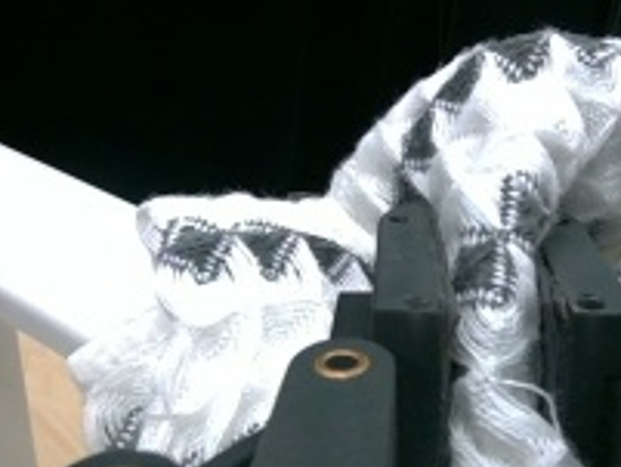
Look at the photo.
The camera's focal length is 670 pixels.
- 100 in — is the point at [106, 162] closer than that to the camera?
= Yes
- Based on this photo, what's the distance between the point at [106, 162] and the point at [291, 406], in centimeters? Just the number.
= 146
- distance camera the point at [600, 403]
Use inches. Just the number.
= 3
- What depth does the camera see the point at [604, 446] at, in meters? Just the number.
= 0.07
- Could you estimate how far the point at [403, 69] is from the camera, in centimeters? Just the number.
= 177
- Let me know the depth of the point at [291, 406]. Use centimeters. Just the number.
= 6
